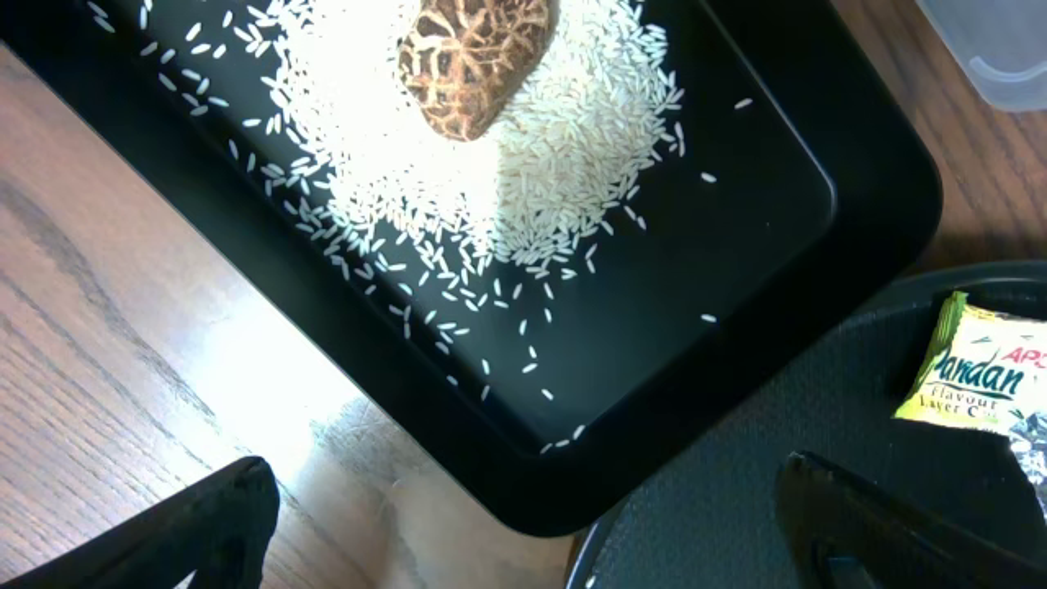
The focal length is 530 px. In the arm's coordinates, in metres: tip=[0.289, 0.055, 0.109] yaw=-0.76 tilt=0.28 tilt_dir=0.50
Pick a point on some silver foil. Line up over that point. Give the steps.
Silver foil: pixel (1023, 434)
Going straight down, the gripper lands at: (498, 323)
Offset right in the picture ≈ 0.223 m
Offset up in the picture ≈ -0.049 m
Picture right, in the arm's axes = (cos(yaw), sin(yaw)) = (cos(-0.76), sin(-0.76)) = (0.725, -0.689)
Picture up, in the arm's axes = (-sin(yaw), cos(yaw)) = (0.689, 0.725)
Move = offset right × picture right + offset up × picture up = 0.223 × (0.725, -0.689) + (-0.049) × (0.689, 0.725) = (0.128, -0.189) m
Target = tip + move = (0.289, 0.055) + (0.128, -0.189) = (0.417, -0.134) m
Distance to move = √(0.128² + (-0.189)²) = 0.228 m
Already lined up (within 0.02 m)? 0.228 ≥ 0.02, so no
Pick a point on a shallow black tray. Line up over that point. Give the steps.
Shallow black tray: pixel (772, 246)
Going straight down, the gripper lands at: (498, 323)
Offset right in the picture ≈ 0.109 m
Offset up in the picture ≈ 0.030 m
Picture right, in the arm's axes = (cos(yaw), sin(yaw)) = (cos(-0.76), sin(-0.76)) = (0.725, -0.689)
Picture up, in the arm's axes = (-sin(yaw), cos(yaw)) = (0.689, 0.725)
Move = offset right × picture right + offset up × picture up = 0.109 × (0.725, -0.689) + 0.030 × (0.689, 0.725) = (0.100, -0.053) m
Target = tip + move = (0.289, 0.055) + (0.100, -0.053) = (0.389, 0.002) m
Distance to move = √(0.100² + (-0.053)²) = 0.113 m
Already lined up (within 0.02 m)? 0.113 ≥ 0.02, so no
